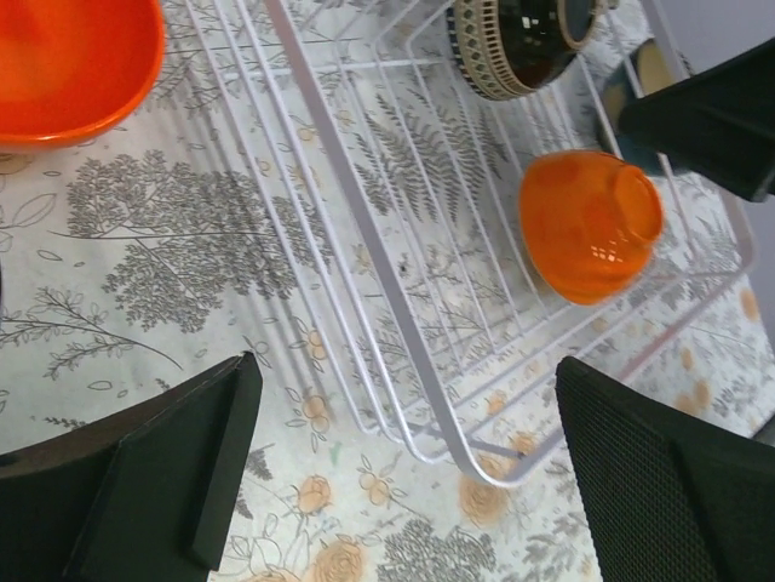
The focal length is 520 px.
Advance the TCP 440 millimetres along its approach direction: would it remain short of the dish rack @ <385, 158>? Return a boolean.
False
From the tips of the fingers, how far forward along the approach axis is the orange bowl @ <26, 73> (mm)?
Still 121 millimetres.
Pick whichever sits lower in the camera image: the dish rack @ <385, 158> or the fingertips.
In the camera image, the fingertips appear lower than the dish rack @ <385, 158>.
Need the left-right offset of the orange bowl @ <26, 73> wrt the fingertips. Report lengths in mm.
It comes to 154 millimetres to the left.
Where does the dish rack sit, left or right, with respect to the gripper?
It's left for the dish rack.
